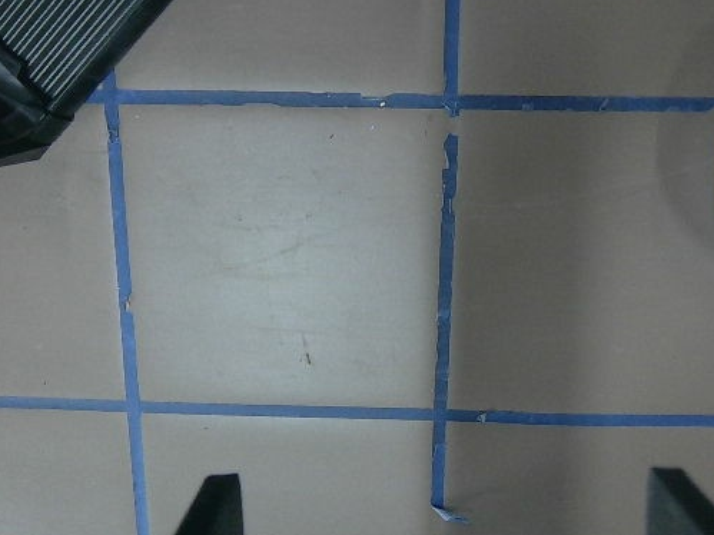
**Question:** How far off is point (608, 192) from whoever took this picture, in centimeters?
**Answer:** 46.4 cm

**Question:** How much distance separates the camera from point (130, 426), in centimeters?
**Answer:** 54.2 cm

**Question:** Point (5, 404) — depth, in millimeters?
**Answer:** 545 mm

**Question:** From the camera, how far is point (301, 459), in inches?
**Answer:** 21.2 in

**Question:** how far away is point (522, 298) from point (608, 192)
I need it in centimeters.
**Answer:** 9.8 cm

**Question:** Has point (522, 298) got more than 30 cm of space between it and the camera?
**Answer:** yes

